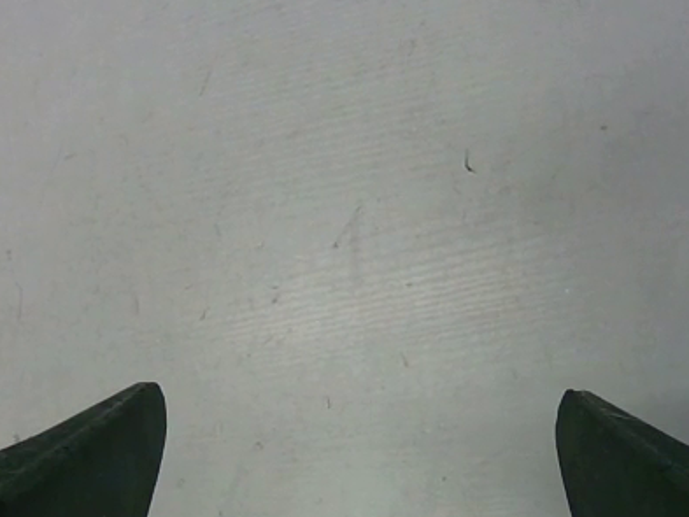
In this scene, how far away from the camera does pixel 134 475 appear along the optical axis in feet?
0.421

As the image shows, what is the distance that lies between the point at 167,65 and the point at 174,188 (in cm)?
5.9

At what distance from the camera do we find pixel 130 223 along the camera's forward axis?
33.4 cm

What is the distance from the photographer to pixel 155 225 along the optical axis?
12.99 inches

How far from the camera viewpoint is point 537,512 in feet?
0.859

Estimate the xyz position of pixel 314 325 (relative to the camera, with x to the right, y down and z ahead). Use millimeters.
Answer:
(-13, 29, 299)

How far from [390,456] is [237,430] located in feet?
0.233

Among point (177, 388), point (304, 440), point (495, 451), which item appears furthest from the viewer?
point (177, 388)

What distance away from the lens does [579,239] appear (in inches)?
10.58

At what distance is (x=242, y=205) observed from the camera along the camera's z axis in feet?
1.038

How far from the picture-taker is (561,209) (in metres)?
0.272

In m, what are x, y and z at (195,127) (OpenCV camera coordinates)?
(-0.069, -0.060, 0.328)

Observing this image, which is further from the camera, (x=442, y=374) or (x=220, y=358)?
(x=220, y=358)

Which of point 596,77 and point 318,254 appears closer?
point 596,77

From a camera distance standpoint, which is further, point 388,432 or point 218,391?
point 218,391

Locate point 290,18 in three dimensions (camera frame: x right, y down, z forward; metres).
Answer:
(-0.024, -0.107, 0.319)

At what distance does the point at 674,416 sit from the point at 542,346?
0.055 m

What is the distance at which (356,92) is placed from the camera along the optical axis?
305 mm

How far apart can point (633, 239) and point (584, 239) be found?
1.8cm

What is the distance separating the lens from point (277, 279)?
1.008 feet

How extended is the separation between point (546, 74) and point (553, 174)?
41 mm

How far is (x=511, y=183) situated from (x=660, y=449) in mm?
189

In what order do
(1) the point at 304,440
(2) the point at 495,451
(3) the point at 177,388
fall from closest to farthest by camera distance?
(2) the point at 495,451, (1) the point at 304,440, (3) the point at 177,388
